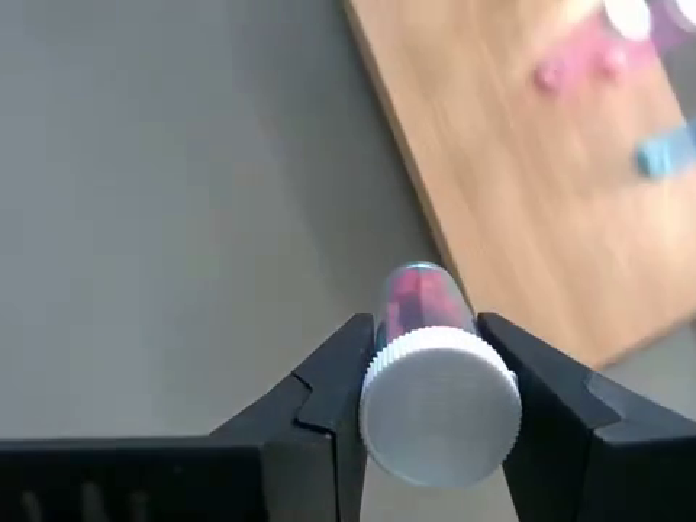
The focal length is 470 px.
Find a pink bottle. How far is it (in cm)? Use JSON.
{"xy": [608, 36], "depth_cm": 24.5}
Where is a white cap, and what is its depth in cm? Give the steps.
Pixel: (441, 396)
Edges: (440, 326), (440, 486)
Span in pixels = 486 − 326 = 160 px
True span ≈ 2.6 cm
Depth = focal length × true span ÷ span in pixels = 470 × 2.6 ÷ 160 = 7.6 cm
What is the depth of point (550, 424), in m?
0.071
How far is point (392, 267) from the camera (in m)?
0.274
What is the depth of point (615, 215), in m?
0.266
